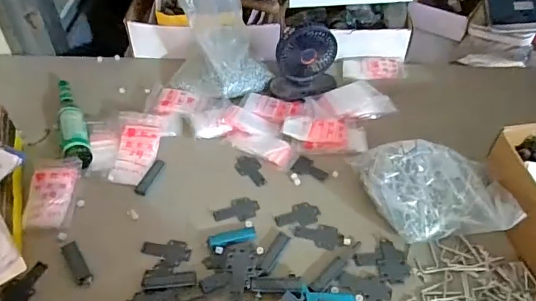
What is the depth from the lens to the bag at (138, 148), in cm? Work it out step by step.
Edges: (142, 113), (128, 185)
Real size parallel to the image plane ≈ 13.7 cm
Apparent size = √((142 − 128)² + (185 − 113)²) = 73 px
Focal length ≈ 460 px
Depth = focal length × real size ÷ apparent size = 460 × 13.7 ÷ 73 = 86.3 cm
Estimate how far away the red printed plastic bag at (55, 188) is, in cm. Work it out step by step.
Edges: (59, 158), (44, 228)
Real size parallel to the image plane ≈ 12.0 cm
Apparent size = √((59 − 44)² + (228 − 158)²) = 72 px
Depth = focal length × real size ÷ apparent size = 460 × 12.0 ÷ 72 = 76.7 cm
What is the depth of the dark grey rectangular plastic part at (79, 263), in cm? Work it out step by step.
Edges: (67, 243), (88, 285)
Real size parallel to the image plane ≈ 7.2 cm
Apparent size = √((88 − 67)² + (285 − 243)²) = 47 px
Depth = focal length × real size ÷ apparent size = 460 × 7.2 ÷ 47 = 70.5 cm
